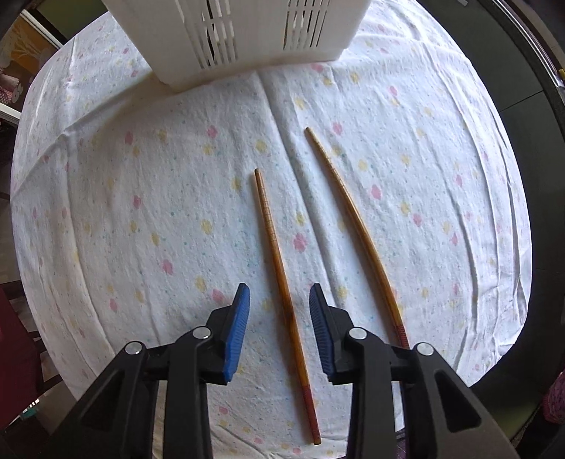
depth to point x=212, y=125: 13.2 cm
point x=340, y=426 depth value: 13.6 cm
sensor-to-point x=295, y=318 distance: 13.4 cm
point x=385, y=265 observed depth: 13.8 cm
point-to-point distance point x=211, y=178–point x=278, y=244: 5.7 cm
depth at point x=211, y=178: 13.2 cm
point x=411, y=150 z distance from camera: 14.0 cm
